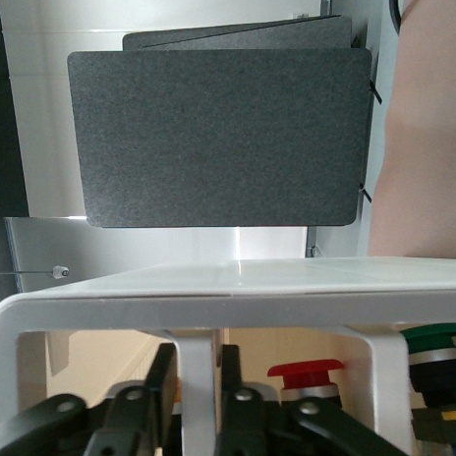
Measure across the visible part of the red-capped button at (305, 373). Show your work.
Actual size ≈ 1.1 cm
Endpoints: (304, 362), (307, 386)
Size in the image = sqrt((307 - 304)^2 + (386 - 362)^2) = 24 px
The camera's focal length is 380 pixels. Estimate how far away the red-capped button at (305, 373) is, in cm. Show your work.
Distance from the camera = focal length * actual size / size in the image = 380 * 1.1 / 24 = 17.4 cm
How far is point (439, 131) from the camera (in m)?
0.386
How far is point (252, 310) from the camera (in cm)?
12.3
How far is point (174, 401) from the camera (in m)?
0.154
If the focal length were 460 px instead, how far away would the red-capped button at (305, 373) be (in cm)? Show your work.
Distance from the camera = focal length * actual size / size in the image = 460 * 1.1 / 24 = 21.1 cm
